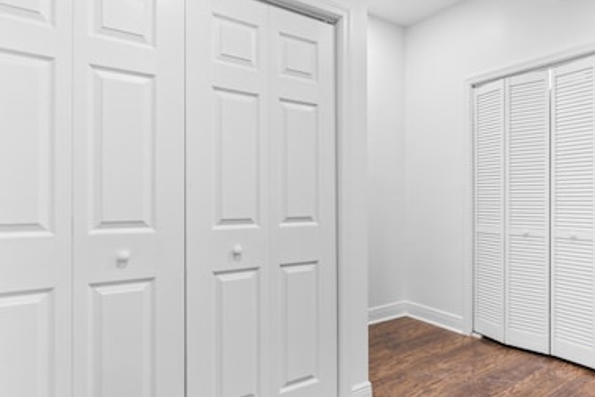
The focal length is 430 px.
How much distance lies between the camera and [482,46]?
325 cm

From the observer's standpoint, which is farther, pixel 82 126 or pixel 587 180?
pixel 587 180

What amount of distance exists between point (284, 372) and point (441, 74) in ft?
9.17

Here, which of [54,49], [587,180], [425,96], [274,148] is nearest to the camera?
[54,49]

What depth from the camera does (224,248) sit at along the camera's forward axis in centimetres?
186

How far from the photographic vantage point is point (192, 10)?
1.78 metres

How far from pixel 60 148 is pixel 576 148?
9.34 feet

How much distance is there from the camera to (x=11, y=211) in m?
1.48

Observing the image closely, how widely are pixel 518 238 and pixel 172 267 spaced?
8.13 ft

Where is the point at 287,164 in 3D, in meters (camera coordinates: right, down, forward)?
(-0.04, -0.16, 2.02)

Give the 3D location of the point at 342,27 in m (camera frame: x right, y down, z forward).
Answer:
(0.24, -0.87, 2.17)

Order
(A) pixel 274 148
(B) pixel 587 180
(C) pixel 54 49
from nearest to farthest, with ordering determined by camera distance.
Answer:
(C) pixel 54 49 → (A) pixel 274 148 → (B) pixel 587 180

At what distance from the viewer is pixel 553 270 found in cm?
279

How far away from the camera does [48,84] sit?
60.2 inches

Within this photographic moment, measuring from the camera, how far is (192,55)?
1.77 m

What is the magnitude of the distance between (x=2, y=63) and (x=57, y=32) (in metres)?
0.20

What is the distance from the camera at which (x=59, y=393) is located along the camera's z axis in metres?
1.54

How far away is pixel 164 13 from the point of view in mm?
1717

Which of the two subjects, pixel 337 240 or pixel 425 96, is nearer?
pixel 337 240

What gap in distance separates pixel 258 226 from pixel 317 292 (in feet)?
1.52

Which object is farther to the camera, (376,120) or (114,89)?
(376,120)

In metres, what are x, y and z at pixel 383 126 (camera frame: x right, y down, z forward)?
(0.80, -0.65, 3.84)

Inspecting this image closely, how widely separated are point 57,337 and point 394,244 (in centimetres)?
293
